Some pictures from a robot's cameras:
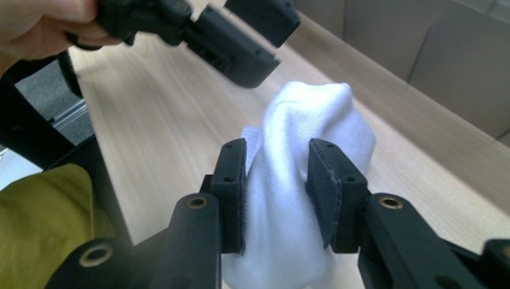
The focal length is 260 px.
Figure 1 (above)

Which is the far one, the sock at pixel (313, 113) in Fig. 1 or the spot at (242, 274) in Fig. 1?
Seen from the camera, of the sock at pixel (313, 113) in Fig. 1 and the spot at (242, 274) in Fig. 1 the further one is the sock at pixel (313, 113) in Fig. 1.
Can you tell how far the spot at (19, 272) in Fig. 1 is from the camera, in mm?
The picture puts the spot at (19, 272) in Fig. 1 at a depth of 214 mm.
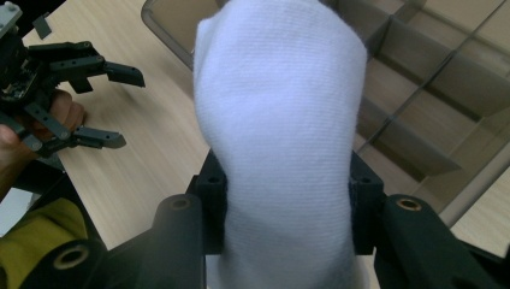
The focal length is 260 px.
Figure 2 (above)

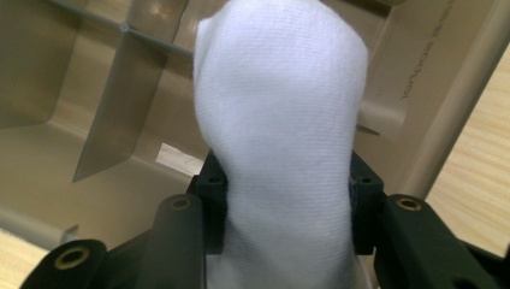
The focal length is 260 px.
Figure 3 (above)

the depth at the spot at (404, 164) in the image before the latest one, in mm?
The spot at (404, 164) in the image before the latest one lies at roughly 233 mm from the camera.
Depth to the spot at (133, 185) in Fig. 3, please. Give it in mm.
The spot at (133, 185) in Fig. 3 has a depth from the camera of 139 mm.
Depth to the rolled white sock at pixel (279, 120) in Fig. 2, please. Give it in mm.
The rolled white sock at pixel (279, 120) in Fig. 2 has a depth from the camera of 71 mm.
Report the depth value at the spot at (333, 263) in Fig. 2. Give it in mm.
The estimated depth of the spot at (333, 263) in Fig. 2 from the camera is 74 mm.
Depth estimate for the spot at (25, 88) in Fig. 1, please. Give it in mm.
The spot at (25, 88) in Fig. 1 has a depth from the camera of 1351 mm.
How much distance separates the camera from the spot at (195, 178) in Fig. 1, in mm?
The spot at (195, 178) in Fig. 1 appears at a camera distance of 180 mm.
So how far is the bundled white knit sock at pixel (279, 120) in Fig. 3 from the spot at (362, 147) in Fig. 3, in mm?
Straight-line distance, the bundled white knit sock at pixel (279, 120) in Fig. 3 to the spot at (362, 147) in Fig. 3: 66 mm.
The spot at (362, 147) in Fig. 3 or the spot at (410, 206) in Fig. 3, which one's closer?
The spot at (410, 206) in Fig. 3 and the spot at (362, 147) in Fig. 3 differ in depth, and the closer of them is the spot at (410, 206) in Fig. 3.
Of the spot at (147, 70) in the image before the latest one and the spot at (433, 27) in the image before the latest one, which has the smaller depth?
Between the spot at (433, 27) in the image before the latest one and the spot at (147, 70) in the image before the latest one, the nearer to the camera turns out to be the spot at (433, 27) in the image before the latest one.
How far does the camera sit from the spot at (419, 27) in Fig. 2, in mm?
Along the camera's viewing axis, the spot at (419, 27) in Fig. 2 is 270 mm out.
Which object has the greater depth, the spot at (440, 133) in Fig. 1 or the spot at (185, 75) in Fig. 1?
When the spot at (440, 133) in Fig. 1 and the spot at (185, 75) in Fig. 1 are compared by camera distance, the farther is the spot at (185, 75) in Fig. 1.
